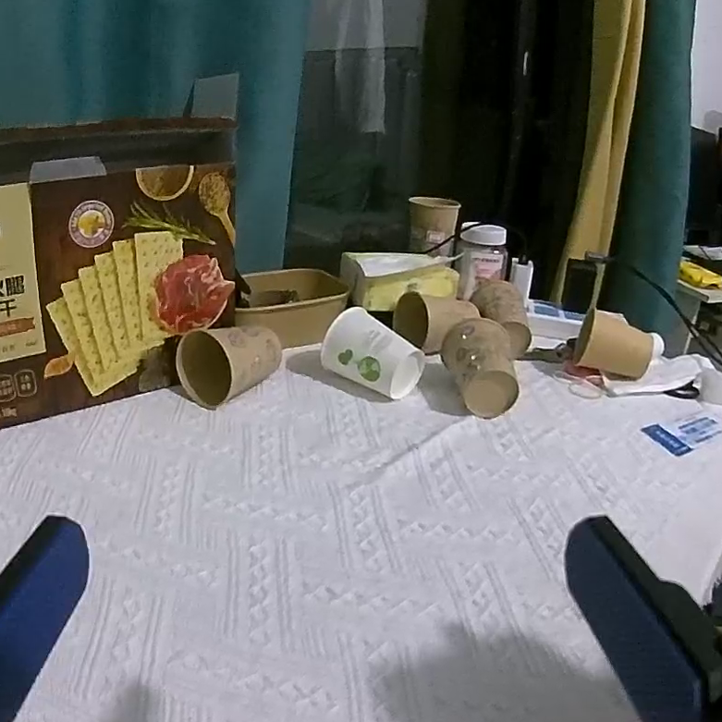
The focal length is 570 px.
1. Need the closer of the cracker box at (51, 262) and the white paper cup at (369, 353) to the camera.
cracker box
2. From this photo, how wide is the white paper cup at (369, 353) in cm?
6.1
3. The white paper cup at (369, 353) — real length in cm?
10.1
